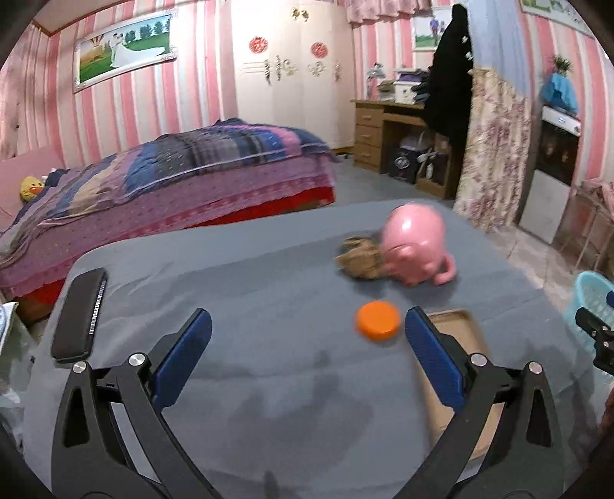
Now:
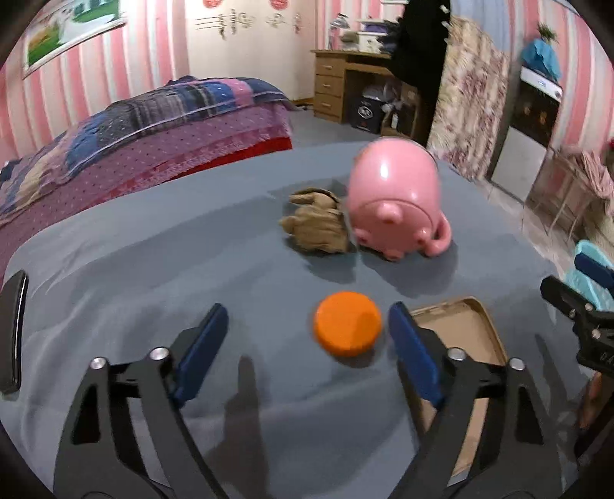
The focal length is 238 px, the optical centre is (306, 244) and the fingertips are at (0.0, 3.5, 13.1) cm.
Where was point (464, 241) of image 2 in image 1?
[467, 274]
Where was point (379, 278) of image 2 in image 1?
[400, 295]
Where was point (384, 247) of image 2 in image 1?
[403, 275]
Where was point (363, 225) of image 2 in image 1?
[390, 261]
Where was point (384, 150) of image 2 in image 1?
[406, 212]
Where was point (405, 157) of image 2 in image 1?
[421, 216]
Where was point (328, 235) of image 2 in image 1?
[368, 267]
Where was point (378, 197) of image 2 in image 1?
[400, 243]
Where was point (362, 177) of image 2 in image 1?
[391, 230]
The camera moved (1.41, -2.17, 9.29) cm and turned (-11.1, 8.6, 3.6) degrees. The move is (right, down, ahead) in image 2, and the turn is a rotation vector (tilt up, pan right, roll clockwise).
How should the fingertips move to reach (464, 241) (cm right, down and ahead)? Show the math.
Match in image 1: (467, 274)
Lens distortion: too large to triangulate
Depth by eye ≈ 19.2 cm
Right of the camera ≈ 15.2 cm
Down from the camera ≈ -0.3 cm
From the fingertips = (right, down, depth) - fingertips = (15.2, -0.3, 19.2) - (0.0, 3.5, 13.1) = (15.2, -3.8, 6.1) cm
Between the fingers? no
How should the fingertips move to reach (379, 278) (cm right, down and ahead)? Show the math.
Match in image 1: (400, 295)
Lens distortion: too large to triangulate
Depth by eye ≈ 16.3 cm
Right of the camera ≈ 5.2 cm
Down from the camera ≈ 2.5 cm
From the fingertips = (right, down, depth) - fingertips = (5.2, 2.5, 16.3) - (0.0, 3.5, 13.1) = (5.2, -1.0, 3.2) cm
Between the fingers? no
